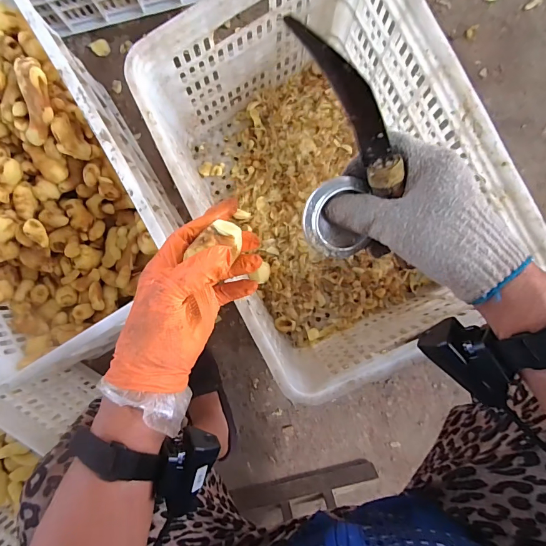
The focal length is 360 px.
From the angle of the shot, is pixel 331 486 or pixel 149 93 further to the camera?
pixel 331 486

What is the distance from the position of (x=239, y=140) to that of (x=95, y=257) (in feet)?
1.20

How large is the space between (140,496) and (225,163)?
0.62 metres

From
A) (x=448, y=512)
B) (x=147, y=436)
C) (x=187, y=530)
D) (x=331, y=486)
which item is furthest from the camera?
(x=331, y=486)

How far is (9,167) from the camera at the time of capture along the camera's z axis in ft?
1.79

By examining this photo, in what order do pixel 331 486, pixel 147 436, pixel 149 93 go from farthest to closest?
pixel 331 486 → pixel 149 93 → pixel 147 436

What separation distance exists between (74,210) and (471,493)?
2.174 feet

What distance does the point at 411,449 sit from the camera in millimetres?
745

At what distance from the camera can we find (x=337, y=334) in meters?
0.72

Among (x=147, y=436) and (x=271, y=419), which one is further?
(x=271, y=419)

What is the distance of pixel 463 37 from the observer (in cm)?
77.6

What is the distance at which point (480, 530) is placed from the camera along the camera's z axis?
14.49 inches

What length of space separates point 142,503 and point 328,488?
0.54 metres

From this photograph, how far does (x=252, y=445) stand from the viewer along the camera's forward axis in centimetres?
73.8

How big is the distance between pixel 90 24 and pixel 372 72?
0.61 meters

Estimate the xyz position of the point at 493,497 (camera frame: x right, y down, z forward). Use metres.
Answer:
(0.206, 0.215, 0.370)

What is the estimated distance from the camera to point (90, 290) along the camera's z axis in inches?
23.70

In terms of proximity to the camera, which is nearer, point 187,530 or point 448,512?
point 187,530

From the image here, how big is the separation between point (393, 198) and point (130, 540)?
0.33 meters

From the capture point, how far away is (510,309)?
26.5 centimetres

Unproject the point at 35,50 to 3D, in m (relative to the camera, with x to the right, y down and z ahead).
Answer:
(-0.350, -0.326, 0.507)

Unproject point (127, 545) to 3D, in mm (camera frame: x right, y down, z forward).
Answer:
(-114, 213, 260)

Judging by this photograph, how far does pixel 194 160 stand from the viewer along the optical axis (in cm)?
74.3
